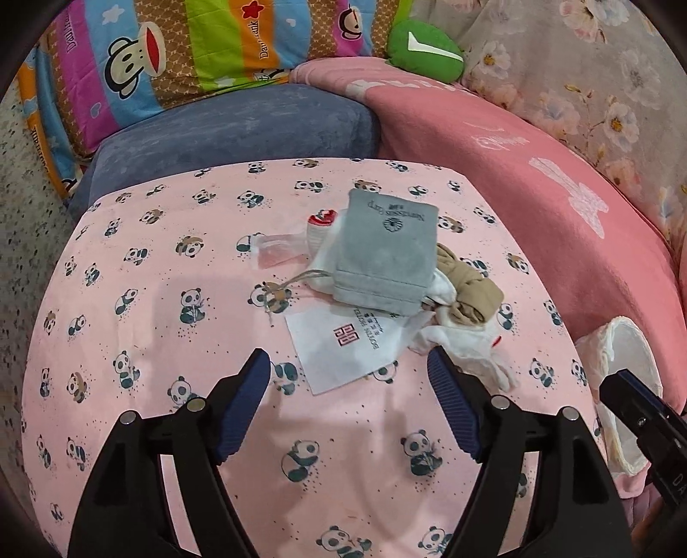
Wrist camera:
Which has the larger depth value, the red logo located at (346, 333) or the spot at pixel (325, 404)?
the red logo located at (346, 333)

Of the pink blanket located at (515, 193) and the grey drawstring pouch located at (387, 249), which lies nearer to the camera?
the grey drawstring pouch

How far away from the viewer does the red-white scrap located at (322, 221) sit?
~0.198 m

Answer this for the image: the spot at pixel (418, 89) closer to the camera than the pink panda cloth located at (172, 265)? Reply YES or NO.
NO

